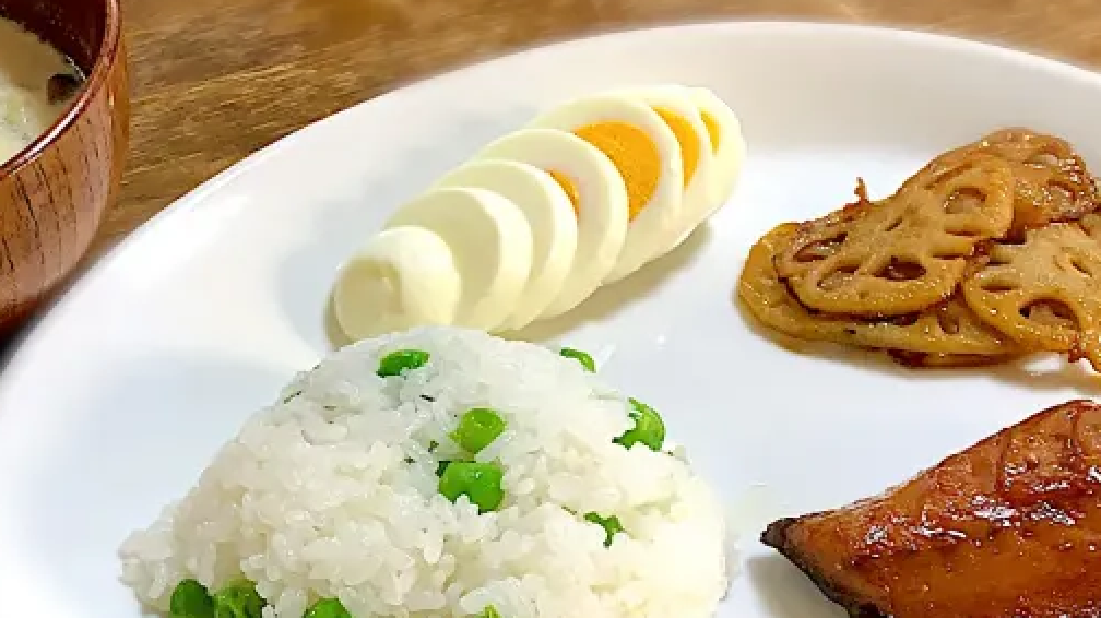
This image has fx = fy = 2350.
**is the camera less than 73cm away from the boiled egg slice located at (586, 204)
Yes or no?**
yes

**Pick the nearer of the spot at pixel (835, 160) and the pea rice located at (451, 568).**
pea rice located at (451, 568)

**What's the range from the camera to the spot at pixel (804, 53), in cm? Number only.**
50.0

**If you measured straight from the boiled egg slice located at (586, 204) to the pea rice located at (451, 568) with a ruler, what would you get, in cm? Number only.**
9.9

